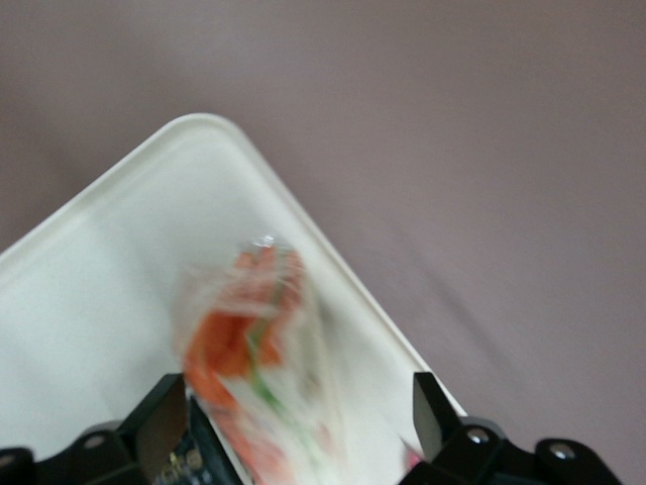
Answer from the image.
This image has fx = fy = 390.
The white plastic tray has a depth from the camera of 24.9 centimeters.
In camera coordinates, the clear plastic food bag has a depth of 18.4 centimeters.
